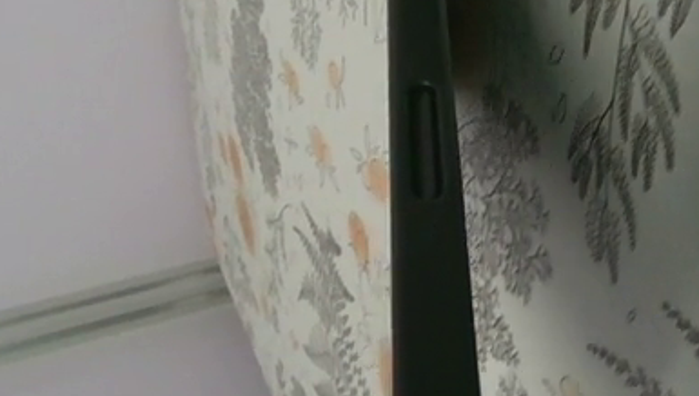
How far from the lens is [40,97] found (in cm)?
56.7

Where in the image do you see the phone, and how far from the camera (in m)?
(420, 151), 0.093 m

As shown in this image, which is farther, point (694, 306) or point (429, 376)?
point (694, 306)

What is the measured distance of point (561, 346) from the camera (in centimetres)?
16.3

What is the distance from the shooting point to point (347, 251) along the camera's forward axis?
296 millimetres

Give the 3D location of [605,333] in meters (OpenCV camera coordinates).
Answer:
(0.049, 0.026, 0.147)

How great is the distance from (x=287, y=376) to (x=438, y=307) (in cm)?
40.2

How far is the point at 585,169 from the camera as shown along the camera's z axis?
0.463ft

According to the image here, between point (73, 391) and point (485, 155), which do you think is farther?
point (73, 391)

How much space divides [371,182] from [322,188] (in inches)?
2.25

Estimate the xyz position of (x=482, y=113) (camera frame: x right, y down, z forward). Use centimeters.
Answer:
(3.0, -1.9, 17.3)

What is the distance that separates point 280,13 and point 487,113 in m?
0.162

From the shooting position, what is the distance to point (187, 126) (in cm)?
62.3

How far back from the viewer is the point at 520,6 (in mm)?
150

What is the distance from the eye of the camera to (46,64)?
1.825 ft

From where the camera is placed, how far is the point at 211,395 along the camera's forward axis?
60.9cm

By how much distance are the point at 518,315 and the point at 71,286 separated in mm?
554

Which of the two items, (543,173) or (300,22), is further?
(300,22)
